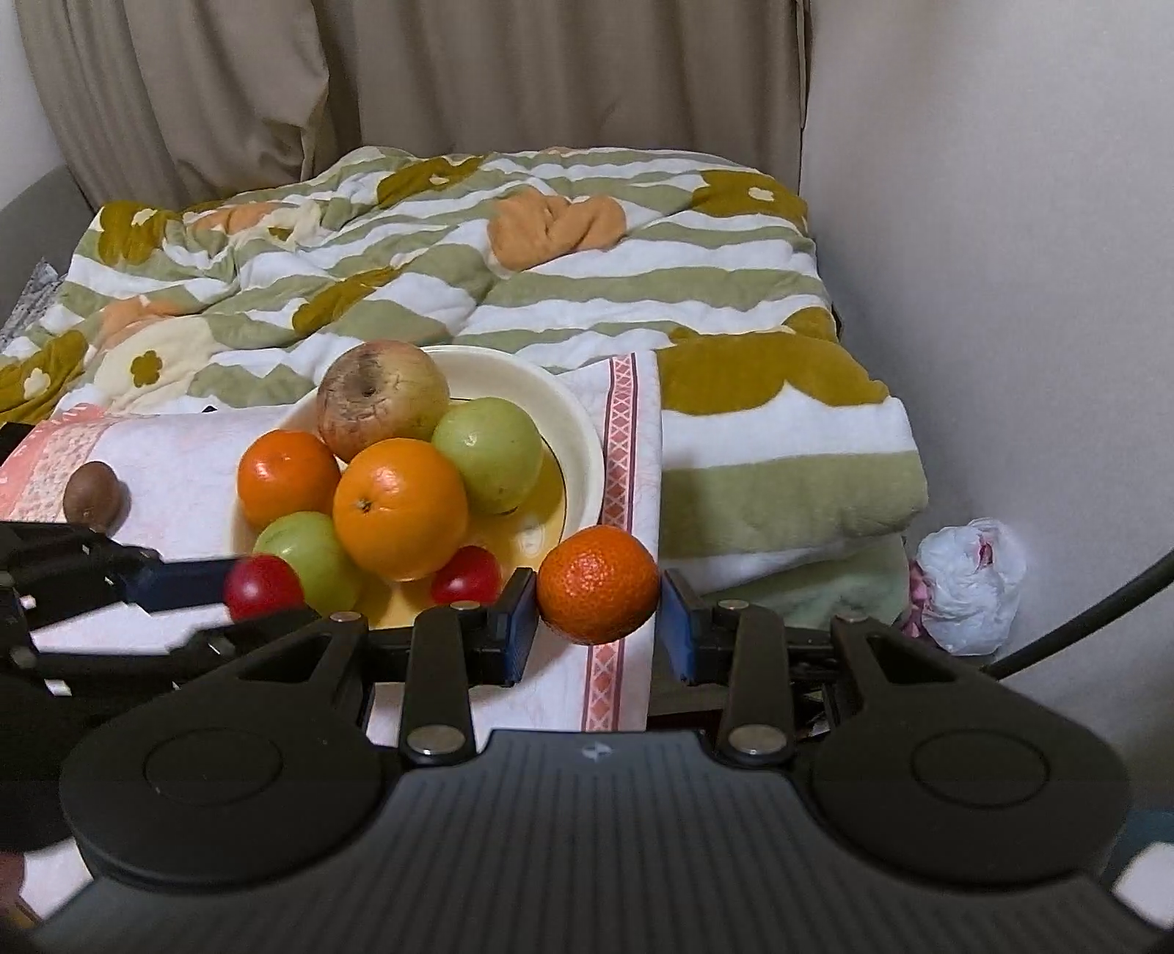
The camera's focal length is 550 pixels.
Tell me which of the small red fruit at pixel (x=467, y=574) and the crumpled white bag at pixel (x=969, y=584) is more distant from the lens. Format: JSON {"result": "crumpled white bag"}
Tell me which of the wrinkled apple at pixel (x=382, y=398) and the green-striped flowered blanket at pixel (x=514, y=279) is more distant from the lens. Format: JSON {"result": "green-striped flowered blanket"}
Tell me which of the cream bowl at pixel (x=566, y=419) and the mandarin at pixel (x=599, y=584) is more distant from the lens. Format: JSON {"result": "cream bowl"}
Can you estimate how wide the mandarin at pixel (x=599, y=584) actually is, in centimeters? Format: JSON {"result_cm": 3.1}
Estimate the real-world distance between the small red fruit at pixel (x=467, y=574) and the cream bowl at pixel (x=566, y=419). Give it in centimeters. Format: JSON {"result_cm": 9.7}
